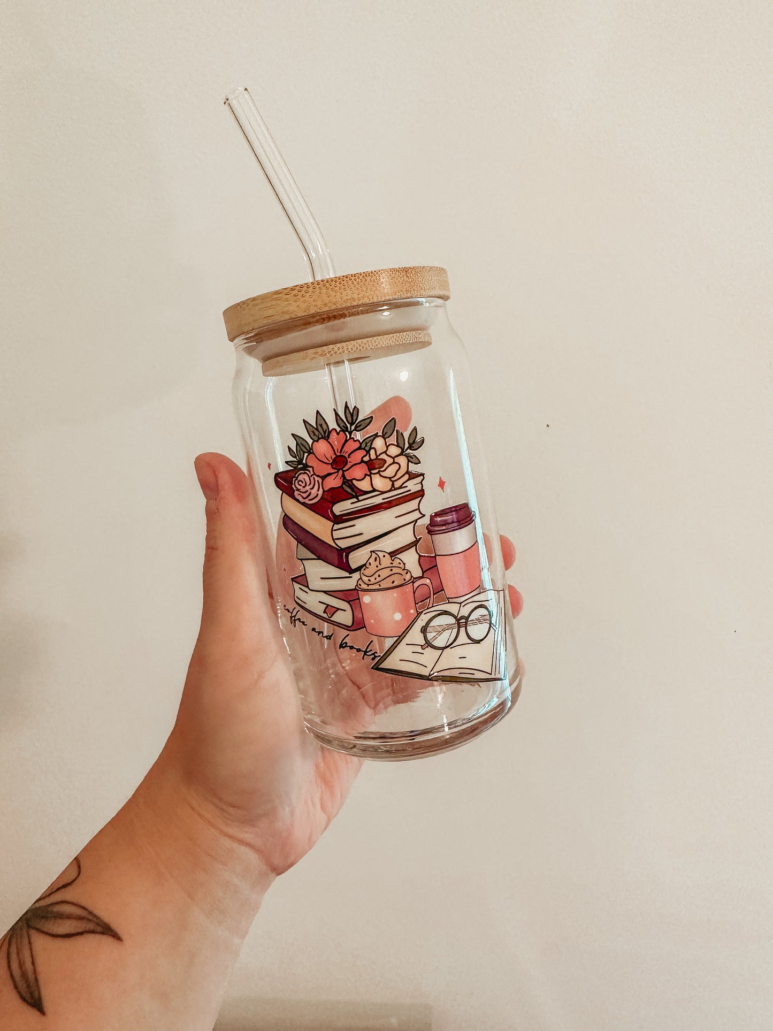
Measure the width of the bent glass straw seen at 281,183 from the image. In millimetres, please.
I'd put it at 7 millimetres.
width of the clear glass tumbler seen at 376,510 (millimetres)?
66 millimetres
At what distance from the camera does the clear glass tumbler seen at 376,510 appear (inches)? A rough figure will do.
Approximately 12 inches.
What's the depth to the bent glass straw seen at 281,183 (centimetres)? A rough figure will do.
33 centimetres, roughly.
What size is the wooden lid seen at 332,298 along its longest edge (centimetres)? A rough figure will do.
6 centimetres or so.
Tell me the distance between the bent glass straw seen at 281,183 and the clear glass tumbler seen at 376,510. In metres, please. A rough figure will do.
~0.11 metres
